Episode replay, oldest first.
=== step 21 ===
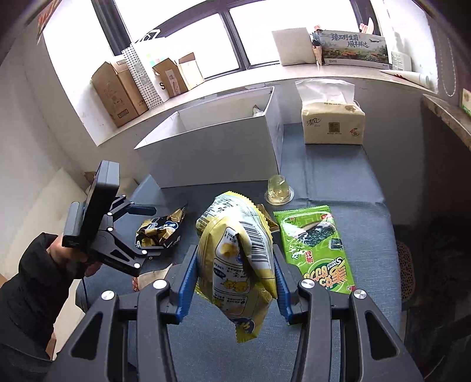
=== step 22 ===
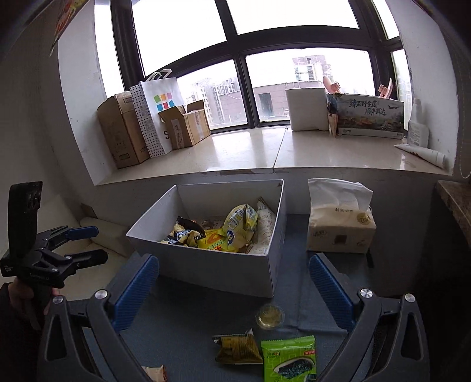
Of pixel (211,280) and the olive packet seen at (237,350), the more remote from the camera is pixel (211,280).
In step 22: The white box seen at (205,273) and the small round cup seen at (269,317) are 130 mm apart.
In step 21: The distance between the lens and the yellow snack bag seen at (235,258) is 82 mm.
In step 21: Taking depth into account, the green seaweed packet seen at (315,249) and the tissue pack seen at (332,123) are 257 mm apart.
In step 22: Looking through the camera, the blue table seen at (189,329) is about 251 mm away.
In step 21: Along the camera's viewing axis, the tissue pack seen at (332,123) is 292 mm out.
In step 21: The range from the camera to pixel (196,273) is 96 mm.
